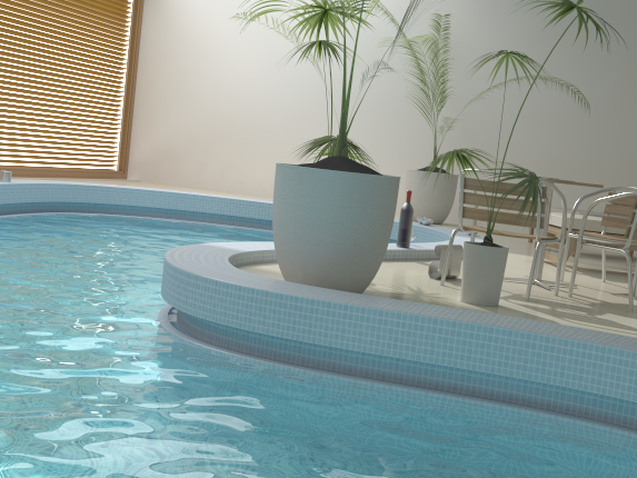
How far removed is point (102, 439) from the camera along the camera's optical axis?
3136mm

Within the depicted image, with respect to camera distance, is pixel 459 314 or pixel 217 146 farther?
pixel 217 146

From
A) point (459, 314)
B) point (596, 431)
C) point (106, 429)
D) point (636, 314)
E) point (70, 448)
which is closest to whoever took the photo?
point (70, 448)

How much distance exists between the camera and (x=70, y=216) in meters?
10.7

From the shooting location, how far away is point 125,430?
326cm

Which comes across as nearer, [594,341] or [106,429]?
[106,429]

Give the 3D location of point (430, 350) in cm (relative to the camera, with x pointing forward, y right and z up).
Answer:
(426, 48, -48)

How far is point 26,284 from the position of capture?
19.5 ft

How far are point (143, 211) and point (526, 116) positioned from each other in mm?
5151

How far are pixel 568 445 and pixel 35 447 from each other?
6.35 feet

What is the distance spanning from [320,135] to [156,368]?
9.96 m

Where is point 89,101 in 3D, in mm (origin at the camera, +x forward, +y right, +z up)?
(14105, -3288, 1970)

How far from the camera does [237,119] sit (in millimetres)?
14292

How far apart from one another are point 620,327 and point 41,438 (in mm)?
3183

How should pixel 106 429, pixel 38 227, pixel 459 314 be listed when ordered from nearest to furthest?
pixel 106 429
pixel 459 314
pixel 38 227

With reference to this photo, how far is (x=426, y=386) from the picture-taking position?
438cm

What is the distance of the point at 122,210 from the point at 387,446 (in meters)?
8.60

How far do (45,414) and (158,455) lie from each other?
53cm

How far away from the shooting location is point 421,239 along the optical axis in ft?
34.1

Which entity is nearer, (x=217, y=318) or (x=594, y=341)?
(x=594, y=341)

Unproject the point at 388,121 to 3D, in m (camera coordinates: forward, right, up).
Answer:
(13.58, 0.96, 1.62)

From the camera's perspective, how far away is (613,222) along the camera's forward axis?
7220mm

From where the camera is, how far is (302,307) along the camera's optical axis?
442 cm
